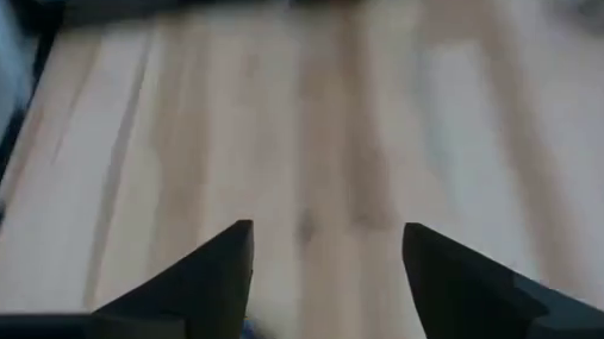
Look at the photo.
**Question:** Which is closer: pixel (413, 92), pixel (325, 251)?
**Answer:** pixel (325, 251)

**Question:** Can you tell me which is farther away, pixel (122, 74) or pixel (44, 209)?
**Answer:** pixel (122, 74)

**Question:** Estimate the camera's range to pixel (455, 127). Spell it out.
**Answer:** thirty-five centimetres

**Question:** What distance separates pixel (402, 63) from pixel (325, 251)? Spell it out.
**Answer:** twenty-one centimetres

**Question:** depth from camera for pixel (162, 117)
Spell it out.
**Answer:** forty-two centimetres

